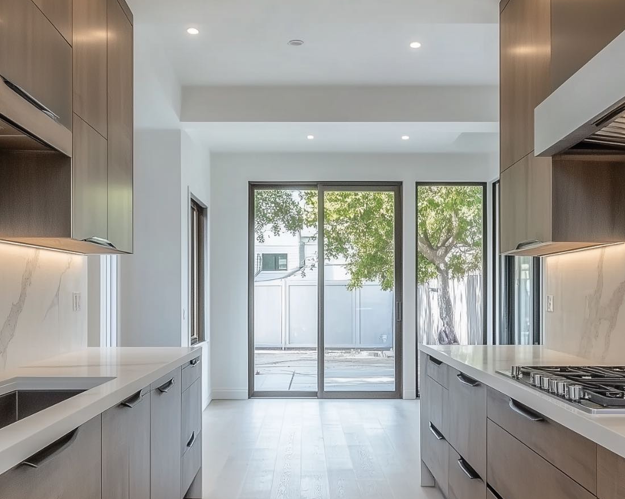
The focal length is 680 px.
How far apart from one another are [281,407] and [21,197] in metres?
4.39

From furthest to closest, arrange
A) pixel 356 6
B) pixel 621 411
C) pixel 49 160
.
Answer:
pixel 356 6
pixel 49 160
pixel 621 411

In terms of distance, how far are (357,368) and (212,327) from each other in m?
1.58

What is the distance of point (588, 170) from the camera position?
2.79 metres

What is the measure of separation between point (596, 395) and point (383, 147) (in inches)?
212

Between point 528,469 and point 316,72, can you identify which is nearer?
point 528,469

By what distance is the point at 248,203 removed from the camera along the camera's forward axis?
714 centimetres

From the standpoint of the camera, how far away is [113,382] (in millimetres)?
2251

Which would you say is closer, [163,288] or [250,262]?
[163,288]

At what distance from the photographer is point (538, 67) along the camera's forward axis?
2889mm

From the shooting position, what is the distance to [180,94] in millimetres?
5536

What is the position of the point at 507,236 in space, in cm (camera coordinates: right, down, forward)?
(97, -6, 337)

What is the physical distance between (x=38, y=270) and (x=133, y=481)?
3.86 feet

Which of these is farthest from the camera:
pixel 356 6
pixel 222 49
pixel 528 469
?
pixel 222 49

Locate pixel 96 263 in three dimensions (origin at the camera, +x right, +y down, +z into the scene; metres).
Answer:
(-1.46, 0.10, 4.64)

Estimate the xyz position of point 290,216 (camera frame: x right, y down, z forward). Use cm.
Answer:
(-23, -33, 724)

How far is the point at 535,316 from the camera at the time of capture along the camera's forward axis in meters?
6.03

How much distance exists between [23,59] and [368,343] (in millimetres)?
5465

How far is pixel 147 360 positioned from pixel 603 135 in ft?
6.68

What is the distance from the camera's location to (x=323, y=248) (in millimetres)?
7173

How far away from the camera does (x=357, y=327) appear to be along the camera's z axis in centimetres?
717

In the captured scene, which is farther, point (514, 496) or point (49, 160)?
point (49, 160)

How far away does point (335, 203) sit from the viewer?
721 cm
